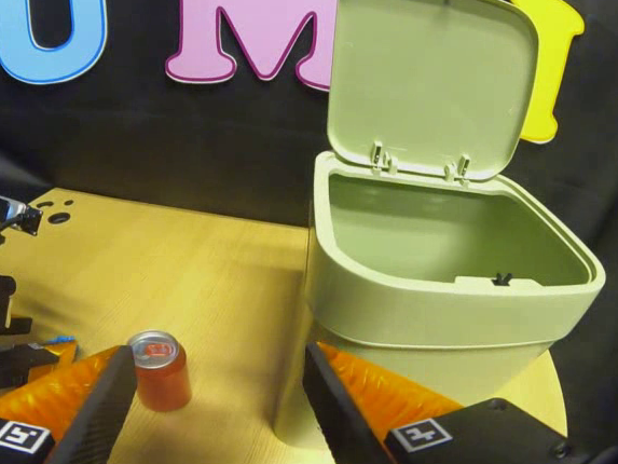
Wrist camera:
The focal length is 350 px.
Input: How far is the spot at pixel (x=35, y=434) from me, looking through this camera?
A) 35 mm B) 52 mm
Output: B)
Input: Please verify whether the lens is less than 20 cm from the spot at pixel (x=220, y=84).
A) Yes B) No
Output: B)
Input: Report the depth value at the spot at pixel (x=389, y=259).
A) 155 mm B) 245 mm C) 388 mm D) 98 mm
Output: C)
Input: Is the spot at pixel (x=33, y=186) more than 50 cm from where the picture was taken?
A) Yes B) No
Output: A)
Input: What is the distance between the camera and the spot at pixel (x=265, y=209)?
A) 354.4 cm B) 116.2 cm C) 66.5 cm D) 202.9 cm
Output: C)
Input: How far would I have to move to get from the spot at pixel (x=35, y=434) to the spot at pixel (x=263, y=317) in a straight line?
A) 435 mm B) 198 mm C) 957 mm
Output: A)
